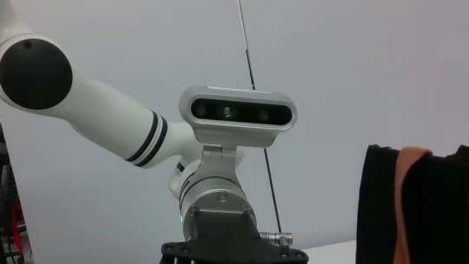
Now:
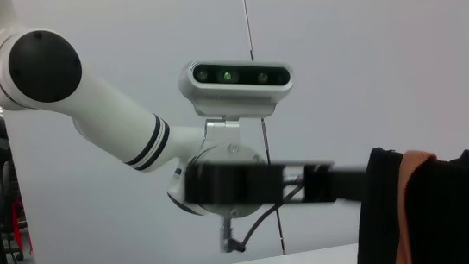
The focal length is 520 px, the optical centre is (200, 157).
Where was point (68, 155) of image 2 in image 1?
[66, 158]
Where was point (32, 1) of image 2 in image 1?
[27, 4]
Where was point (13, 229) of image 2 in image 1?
[13, 232]
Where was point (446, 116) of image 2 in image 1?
[442, 112]
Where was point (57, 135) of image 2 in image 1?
[54, 138]
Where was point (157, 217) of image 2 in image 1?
[156, 218]
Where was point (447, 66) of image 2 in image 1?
[442, 62]
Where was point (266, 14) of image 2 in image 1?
[261, 13]
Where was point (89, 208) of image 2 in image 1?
[88, 210]
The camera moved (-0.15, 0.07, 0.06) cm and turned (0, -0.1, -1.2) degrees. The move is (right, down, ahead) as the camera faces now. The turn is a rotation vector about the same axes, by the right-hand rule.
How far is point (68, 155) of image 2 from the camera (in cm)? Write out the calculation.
In image 1: (66, 158)
Lens distortion: small
Without the rotation = (66, 158) rotated by (0, 0.1, 1.2) degrees = (67, 155)
Shift in x = 67 - 68 = -1 px, too small to triangulate
Depth by eye: about 79.6 cm
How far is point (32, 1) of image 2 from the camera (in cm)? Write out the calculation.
In image 1: (27, 4)
Lens distortion: small
Without the rotation = (27, 4) rotated by (0, 0.1, 1.2) degrees = (31, 1)
Shift in x = 31 - 32 = -1 px, too small to triangulate
Depth by eye: about 76.1 cm
